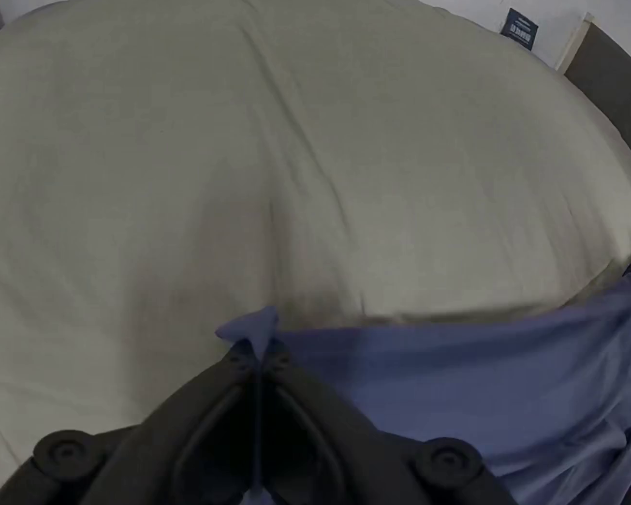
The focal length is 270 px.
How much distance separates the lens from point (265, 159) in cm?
16.3

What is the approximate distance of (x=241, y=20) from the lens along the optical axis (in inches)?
9.65

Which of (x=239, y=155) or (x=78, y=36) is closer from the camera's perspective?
(x=239, y=155)

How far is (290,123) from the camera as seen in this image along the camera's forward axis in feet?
0.563

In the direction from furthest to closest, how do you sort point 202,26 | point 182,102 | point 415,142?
point 202,26 → point 415,142 → point 182,102

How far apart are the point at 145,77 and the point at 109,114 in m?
0.054

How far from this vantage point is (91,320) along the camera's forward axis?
0.130m

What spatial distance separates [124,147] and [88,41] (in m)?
0.266

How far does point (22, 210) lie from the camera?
11.8cm

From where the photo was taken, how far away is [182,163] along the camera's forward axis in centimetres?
15.0

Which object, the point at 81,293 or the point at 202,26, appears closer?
the point at 81,293

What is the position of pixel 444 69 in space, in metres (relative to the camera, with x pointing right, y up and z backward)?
(0.175, 0.222, -0.275)

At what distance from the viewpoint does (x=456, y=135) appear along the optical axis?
20.9 cm

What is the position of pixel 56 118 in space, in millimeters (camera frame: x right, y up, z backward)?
(-213, 112, -137)

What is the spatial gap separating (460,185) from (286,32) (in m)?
0.243

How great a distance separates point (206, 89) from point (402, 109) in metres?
0.161

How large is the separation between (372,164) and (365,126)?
3.3 centimetres

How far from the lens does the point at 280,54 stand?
212 millimetres

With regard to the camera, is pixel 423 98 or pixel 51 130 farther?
pixel 423 98

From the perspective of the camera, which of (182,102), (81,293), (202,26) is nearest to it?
(81,293)

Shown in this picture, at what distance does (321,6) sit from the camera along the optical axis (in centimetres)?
31.6

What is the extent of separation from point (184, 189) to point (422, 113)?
0.203m

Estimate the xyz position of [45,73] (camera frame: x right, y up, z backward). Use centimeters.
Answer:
(-30.5, 20.9, -15.9)
